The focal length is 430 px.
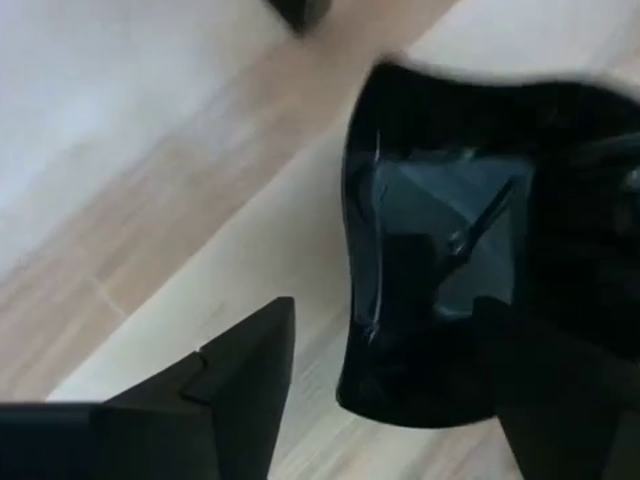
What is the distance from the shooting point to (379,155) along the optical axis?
103 mm

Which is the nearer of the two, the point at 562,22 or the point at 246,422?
the point at 246,422

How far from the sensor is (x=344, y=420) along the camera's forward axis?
138 mm

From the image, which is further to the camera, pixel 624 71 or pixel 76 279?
pixel 624 71

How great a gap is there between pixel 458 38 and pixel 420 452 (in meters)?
0.137

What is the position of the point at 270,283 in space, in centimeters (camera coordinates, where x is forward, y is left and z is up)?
(13.2, 1.5, -1.3)

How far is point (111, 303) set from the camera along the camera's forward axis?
12.6cm

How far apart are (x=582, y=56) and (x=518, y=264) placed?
0.284 feet

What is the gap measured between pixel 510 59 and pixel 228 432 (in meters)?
0.139

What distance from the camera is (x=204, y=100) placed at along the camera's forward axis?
0.415 ft

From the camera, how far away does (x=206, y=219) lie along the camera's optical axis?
12.8 centimetres

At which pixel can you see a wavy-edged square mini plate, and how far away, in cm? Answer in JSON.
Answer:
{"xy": [503, 240], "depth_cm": 10.8}

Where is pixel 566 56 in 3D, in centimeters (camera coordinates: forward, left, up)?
(14.2, -8.4, 6.3)

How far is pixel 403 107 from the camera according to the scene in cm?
10.4

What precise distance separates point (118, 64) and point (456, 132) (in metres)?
0.094

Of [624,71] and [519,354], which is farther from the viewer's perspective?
[624,71]

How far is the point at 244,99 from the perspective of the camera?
0.420ft

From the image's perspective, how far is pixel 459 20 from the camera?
0.446 feet
